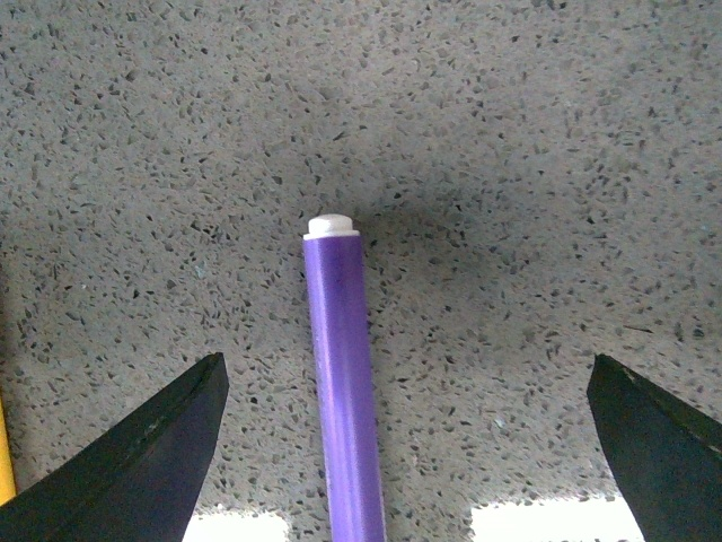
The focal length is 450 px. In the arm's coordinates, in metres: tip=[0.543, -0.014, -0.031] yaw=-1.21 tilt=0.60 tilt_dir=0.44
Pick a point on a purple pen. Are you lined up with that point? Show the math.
Purple pen: pixel (332, 243)
Spot straight below the gripper: (395, 358)
Error right in the image ≈ -0.017 m
Error up in the image ≈ 0.031 m
Image right, in the arm's axes = (cos(yaw), sin(yaw)) = (cos(-1.21), sin(-1.21)) = (0.353, -0.936)
Image up, in the arm's axes = (-sin(yaw), cos(yaw)) = (0.936, 0.353)
Move = error right × image right + error up × image up = -0.017 × (0.353, -0.936) + 0.031 × (0.936, 0.353) = (0.023, 0.027) m
Target = tip + move = (0.543, -0.014) + (0.023, 0.027) = (0.566, 0.013) m
Distance to move = √(0.023² + 0.027²) = 0.035 m
Lined up (within 0.02 m)? 0.035 ≥ 0.02, so no
